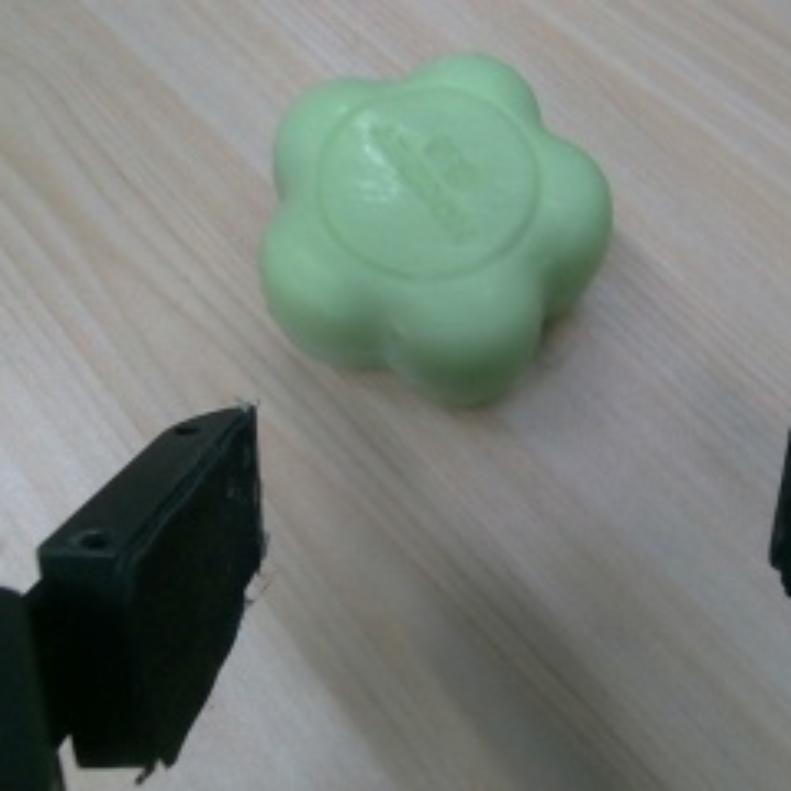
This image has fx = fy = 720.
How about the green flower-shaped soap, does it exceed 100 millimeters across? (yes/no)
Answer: no
